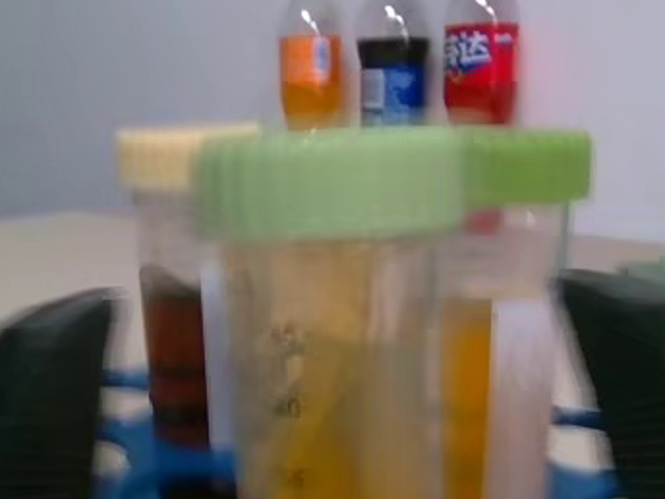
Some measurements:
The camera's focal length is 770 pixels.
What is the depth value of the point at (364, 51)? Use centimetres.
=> The camera is 72.5 cm from the point at (364, 51).
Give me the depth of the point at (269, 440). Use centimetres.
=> Roughly 10.1 cm from the viewpoint.
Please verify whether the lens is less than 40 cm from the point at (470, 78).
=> no
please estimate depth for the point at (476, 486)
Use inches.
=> 6.5 in from the camera.
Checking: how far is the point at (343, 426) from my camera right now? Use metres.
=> Close to 0.098 m.
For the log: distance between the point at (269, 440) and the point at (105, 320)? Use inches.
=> Around 1.1 in, point to point.
